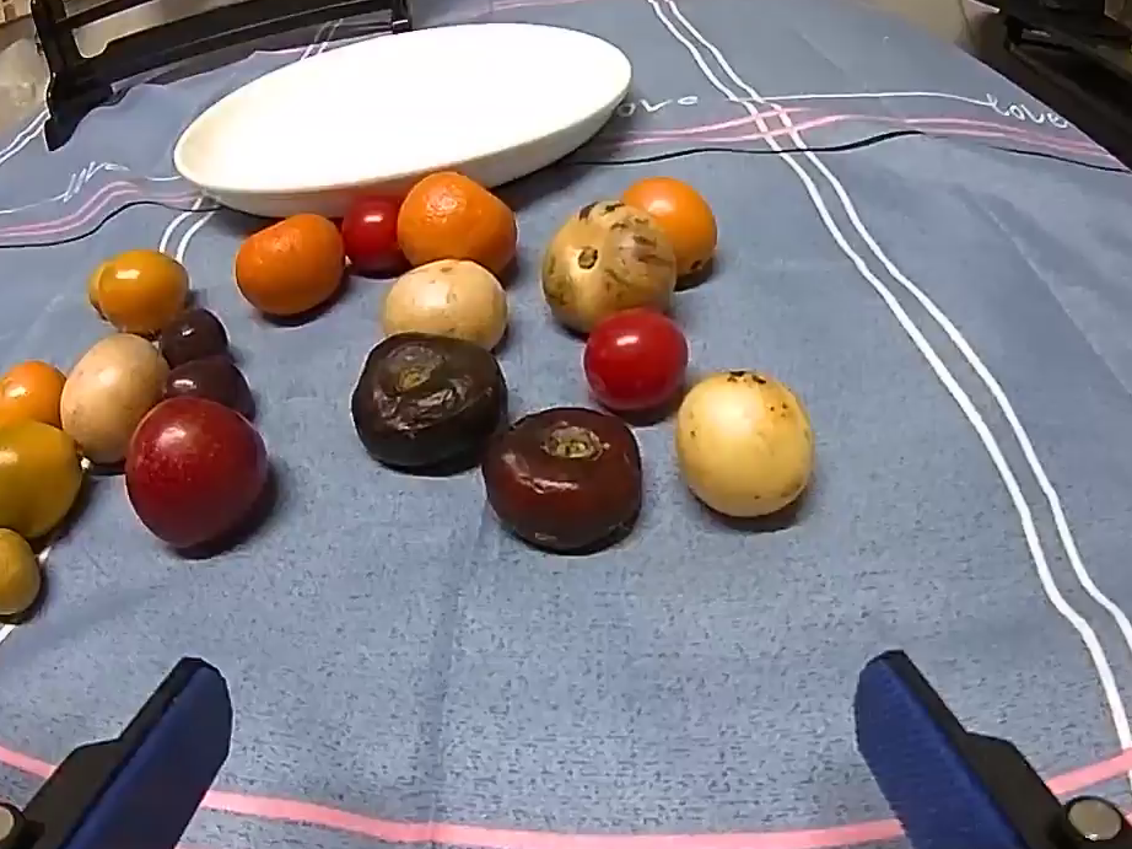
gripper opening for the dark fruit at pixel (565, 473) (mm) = 39
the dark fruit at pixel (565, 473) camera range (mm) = 186
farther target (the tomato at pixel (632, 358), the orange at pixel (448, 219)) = orange
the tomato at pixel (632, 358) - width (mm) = 30
